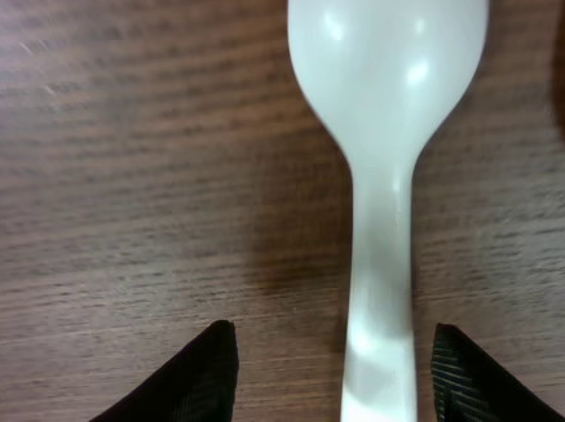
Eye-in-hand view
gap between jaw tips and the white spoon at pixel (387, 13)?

7.0 centimeters

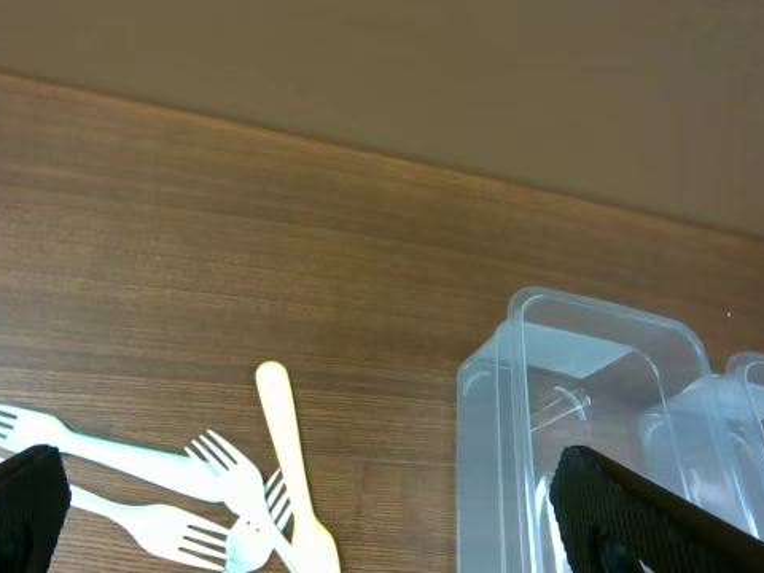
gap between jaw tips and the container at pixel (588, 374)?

36.1 centimeters

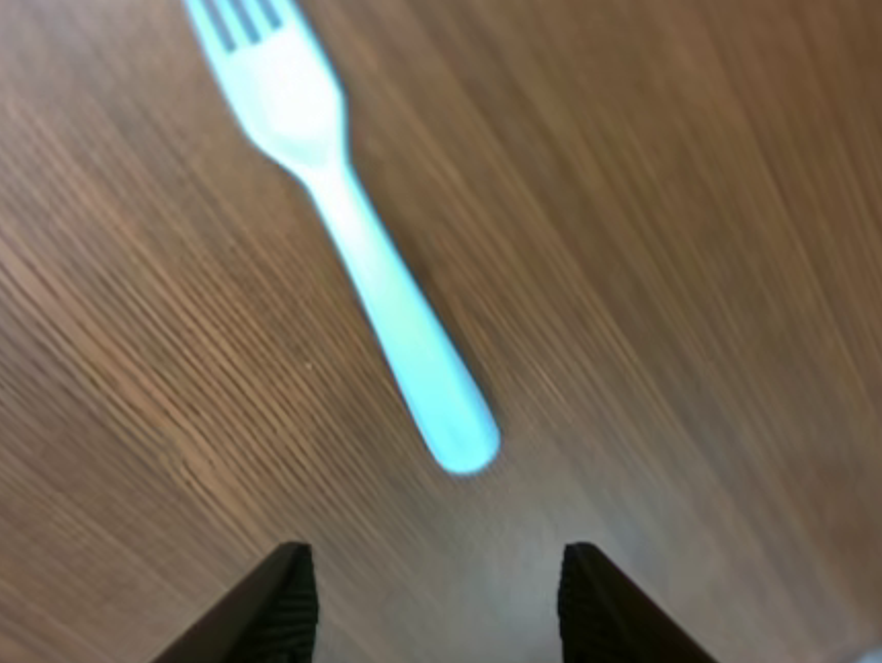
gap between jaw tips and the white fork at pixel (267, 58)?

13.2 centimeters

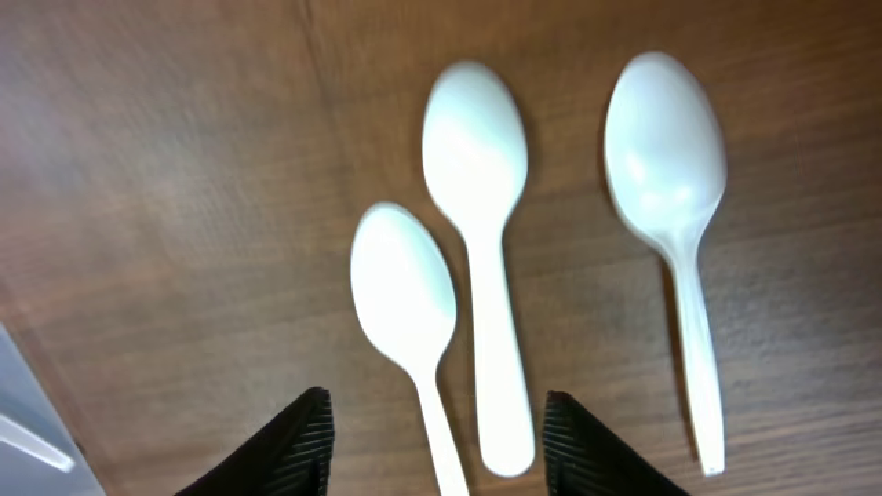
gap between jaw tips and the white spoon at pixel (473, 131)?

8.9 centimeters

